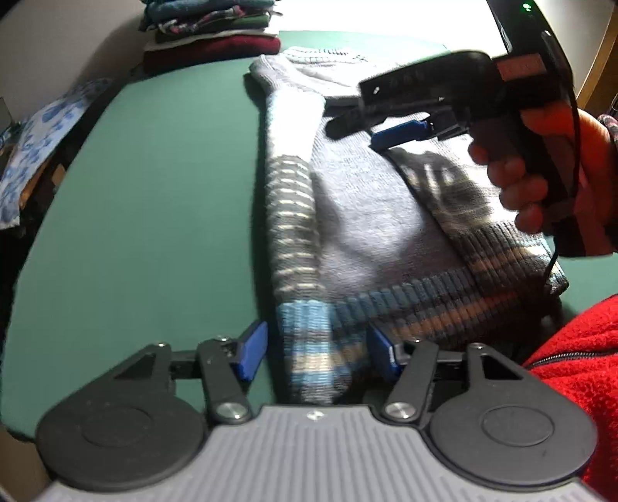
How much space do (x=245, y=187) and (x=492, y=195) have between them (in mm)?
219

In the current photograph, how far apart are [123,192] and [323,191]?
18.6 centimetres

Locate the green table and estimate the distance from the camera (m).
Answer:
(154, 192), 0.220 m

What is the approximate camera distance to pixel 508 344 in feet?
0.546

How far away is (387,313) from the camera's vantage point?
0.173 metres

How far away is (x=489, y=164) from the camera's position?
0.165 m

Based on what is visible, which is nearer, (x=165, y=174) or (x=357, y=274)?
(x=357, y=274)

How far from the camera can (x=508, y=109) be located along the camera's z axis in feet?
0.415

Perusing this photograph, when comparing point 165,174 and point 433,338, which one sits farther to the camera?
point 165,174

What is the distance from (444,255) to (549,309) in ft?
0.370

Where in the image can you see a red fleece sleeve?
(571,366)

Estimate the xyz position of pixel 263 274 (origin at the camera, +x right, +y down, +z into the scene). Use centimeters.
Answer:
(-3.6, 1.2, 18.5)

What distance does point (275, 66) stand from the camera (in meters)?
0.331

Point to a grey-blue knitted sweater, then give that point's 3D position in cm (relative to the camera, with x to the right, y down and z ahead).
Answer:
(367, 216), at (3.6, -3.0, 20.8)

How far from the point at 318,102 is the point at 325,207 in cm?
14.8

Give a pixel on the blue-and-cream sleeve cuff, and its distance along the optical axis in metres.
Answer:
(320, 347), 0.153 metres

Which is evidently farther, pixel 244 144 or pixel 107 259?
pixel 244 144

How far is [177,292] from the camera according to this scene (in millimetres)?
172

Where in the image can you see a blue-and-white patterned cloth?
(42, 154)

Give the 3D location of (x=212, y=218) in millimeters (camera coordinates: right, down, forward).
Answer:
(-80, -29, 207)

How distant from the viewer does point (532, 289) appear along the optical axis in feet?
0.604

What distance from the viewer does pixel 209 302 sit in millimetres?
170
